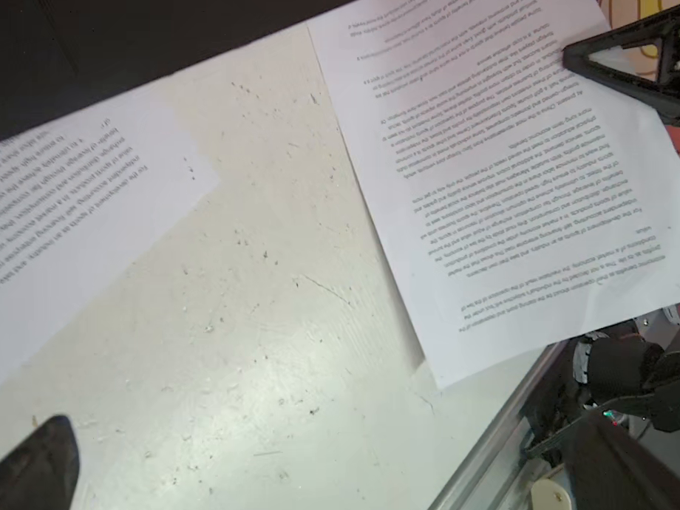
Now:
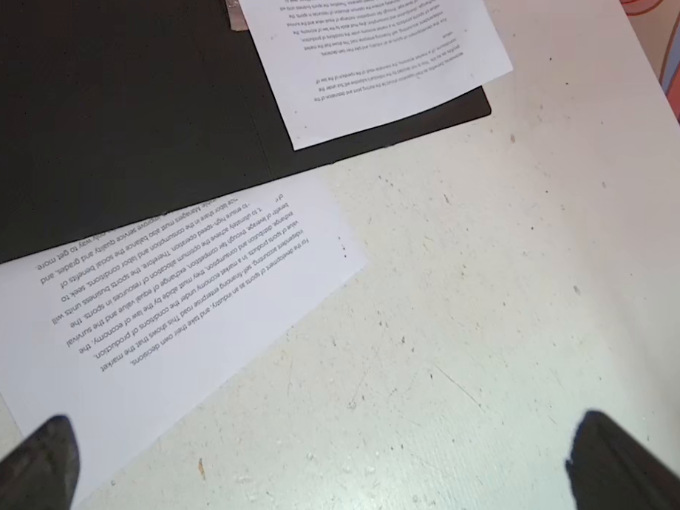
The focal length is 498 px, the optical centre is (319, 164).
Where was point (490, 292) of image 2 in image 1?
[362, 191]
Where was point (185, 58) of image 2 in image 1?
out of view
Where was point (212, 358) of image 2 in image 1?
[36, 312]
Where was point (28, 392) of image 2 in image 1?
out of view
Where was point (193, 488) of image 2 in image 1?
hidden
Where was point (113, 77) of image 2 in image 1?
out of view
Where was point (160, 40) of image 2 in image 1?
out of view
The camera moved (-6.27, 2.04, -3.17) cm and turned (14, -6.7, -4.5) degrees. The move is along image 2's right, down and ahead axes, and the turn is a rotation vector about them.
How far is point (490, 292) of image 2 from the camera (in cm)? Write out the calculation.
Same point in image 1: (362, 191)
Lens distortion: small, but non-square pixels can throw off triangulation
Estimated depth ≈ 38.8 cm
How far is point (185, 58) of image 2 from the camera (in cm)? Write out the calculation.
Same point in image 1: out of view, so can't triangulate
Estimated depth ≈ 32.3 cm
